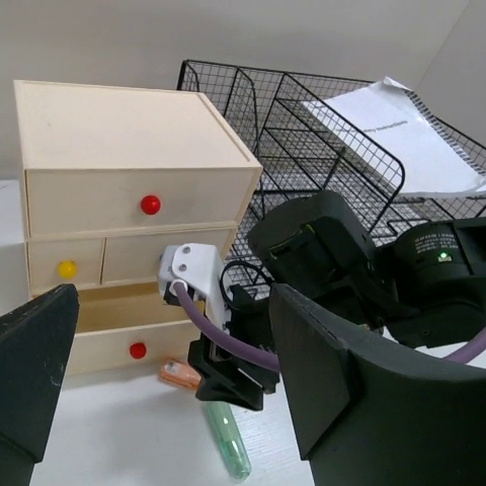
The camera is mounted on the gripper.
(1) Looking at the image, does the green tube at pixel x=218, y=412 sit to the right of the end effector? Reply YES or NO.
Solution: YES
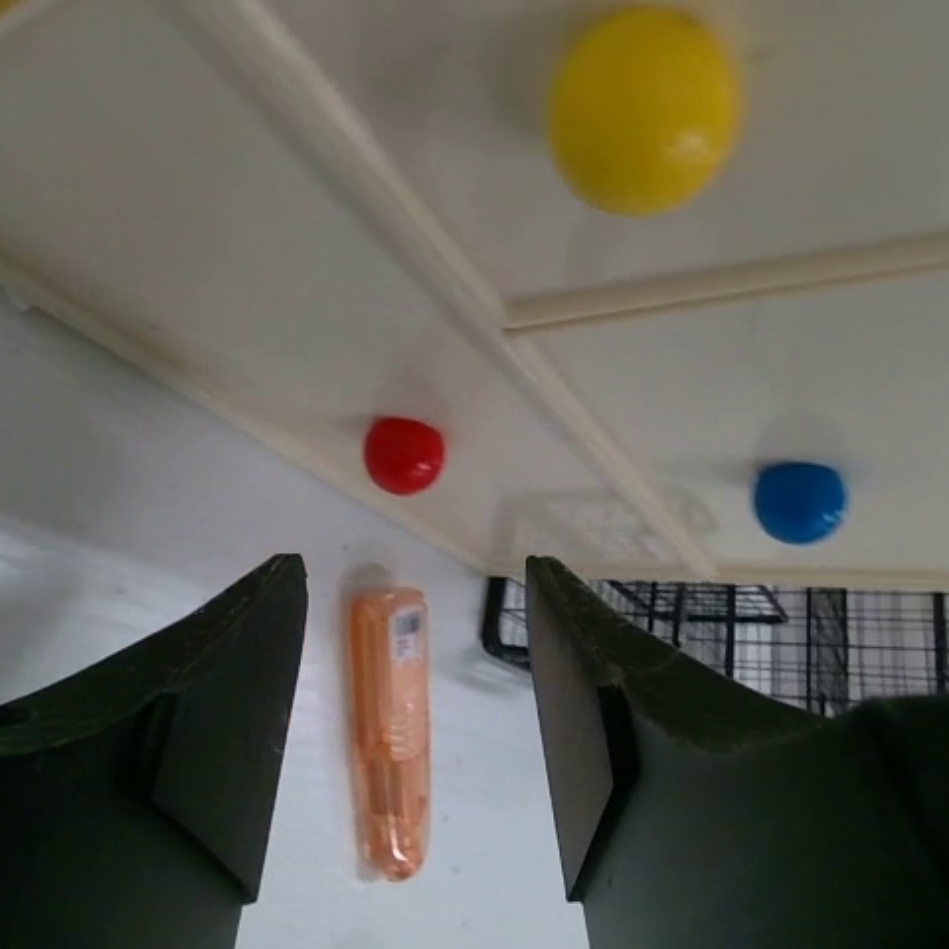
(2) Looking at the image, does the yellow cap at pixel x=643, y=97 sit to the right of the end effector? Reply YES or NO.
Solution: YES
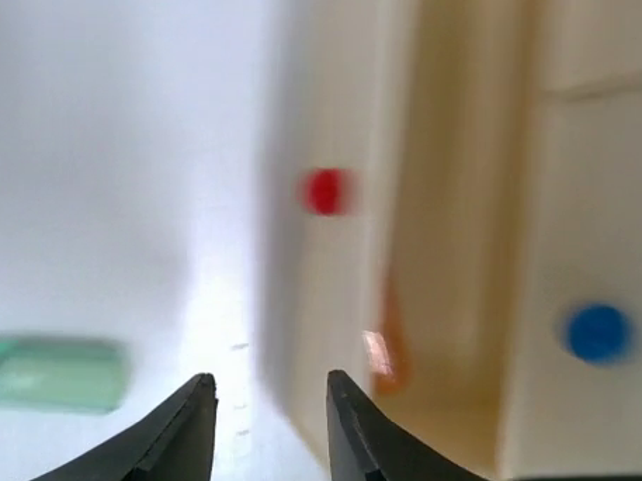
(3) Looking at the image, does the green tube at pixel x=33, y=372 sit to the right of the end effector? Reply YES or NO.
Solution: NO
